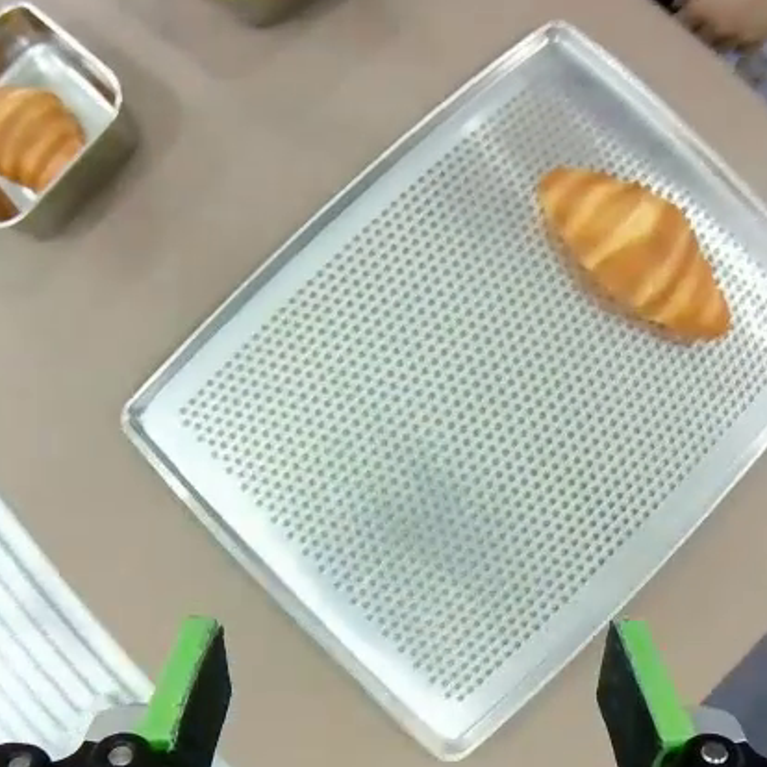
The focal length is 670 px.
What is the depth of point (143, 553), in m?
0.406
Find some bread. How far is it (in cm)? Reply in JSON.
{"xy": [634, 247], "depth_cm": 35.9}
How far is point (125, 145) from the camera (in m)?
0.398
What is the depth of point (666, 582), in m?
0.402
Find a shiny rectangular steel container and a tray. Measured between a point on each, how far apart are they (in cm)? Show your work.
Shiny rectangular steel container: at (21, 49), depth ≈ 40.5 cm
Tray: at (445, 454), depth ≈ 40.5 cm
Gap across the image ≈ 46.8 cm
Depth gap = 40.5 - 40.5 = 0.0 cm
Distance = sqrt(gap across the image^2 + depth gap^2) = sqrt(46.8^2 + 0.0^2) = 46.8 cm
